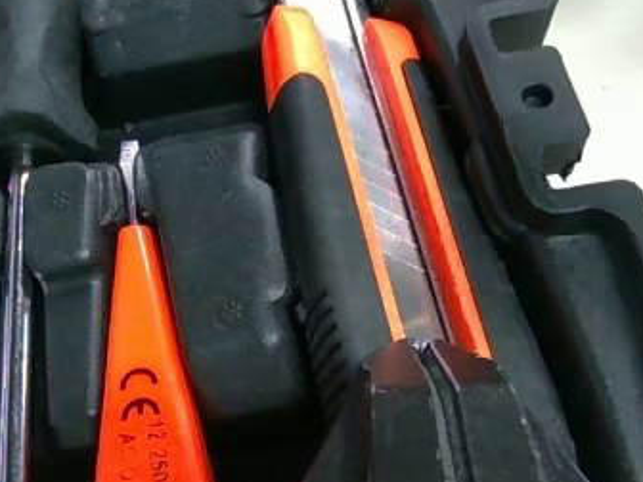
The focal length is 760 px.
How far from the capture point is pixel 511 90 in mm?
127

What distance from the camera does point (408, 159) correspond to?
12.8 centimetres

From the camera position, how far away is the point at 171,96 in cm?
15.2

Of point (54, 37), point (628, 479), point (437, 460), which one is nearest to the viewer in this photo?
point (437, 460)

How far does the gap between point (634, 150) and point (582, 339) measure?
5.2 cm

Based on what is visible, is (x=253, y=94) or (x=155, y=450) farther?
(x=253, y=94)

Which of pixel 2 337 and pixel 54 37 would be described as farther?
pixel 54 37

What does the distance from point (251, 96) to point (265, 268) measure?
0.157 feet

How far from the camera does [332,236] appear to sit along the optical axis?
0.117m

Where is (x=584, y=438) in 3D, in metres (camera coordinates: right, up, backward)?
(0.038, -0.028, -0.105)

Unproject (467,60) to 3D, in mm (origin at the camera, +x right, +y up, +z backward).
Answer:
(25, 31, -134)

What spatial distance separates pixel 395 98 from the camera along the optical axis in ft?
0.440

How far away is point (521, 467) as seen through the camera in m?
0.066

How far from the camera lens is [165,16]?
147mm

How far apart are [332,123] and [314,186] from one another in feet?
0.040

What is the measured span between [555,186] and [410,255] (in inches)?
1.18

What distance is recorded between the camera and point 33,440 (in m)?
0.112
